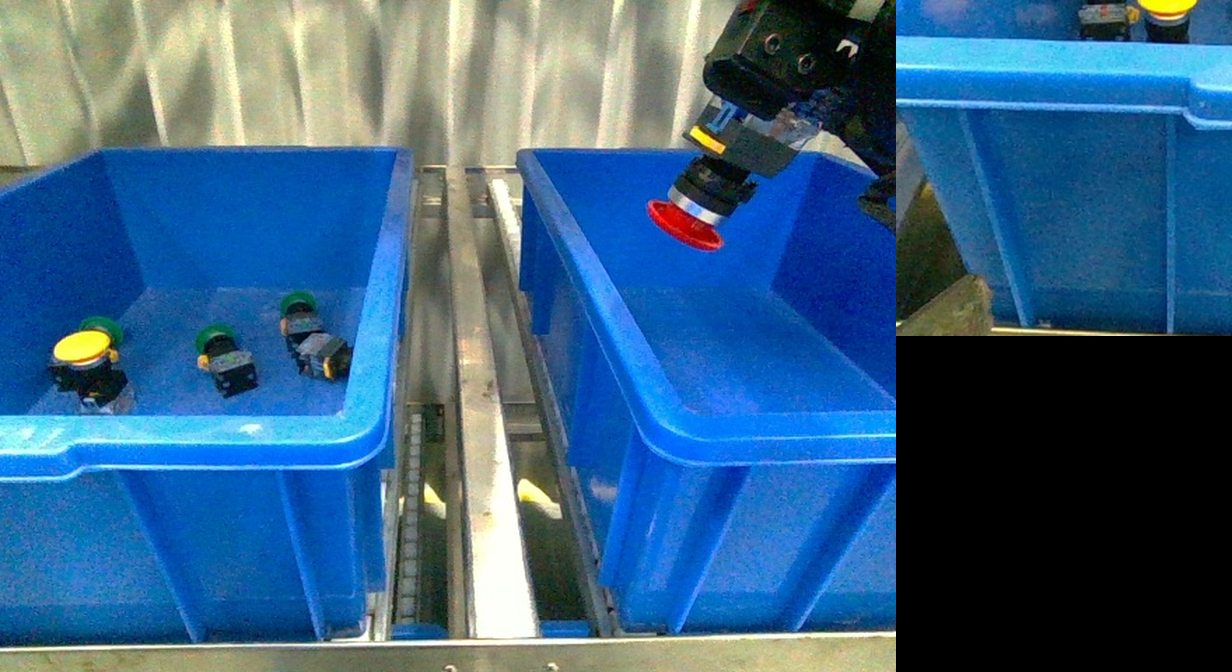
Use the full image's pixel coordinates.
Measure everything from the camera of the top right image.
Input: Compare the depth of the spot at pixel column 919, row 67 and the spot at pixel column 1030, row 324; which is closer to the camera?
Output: spot at pixel column 919, row 67
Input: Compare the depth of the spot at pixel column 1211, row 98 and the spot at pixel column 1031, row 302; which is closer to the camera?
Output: spot at pixel column 1211, row 98
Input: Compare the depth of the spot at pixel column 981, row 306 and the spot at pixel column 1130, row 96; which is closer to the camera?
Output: spot at pixel column 981, row 306
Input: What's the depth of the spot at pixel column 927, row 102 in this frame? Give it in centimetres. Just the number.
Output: 20.1
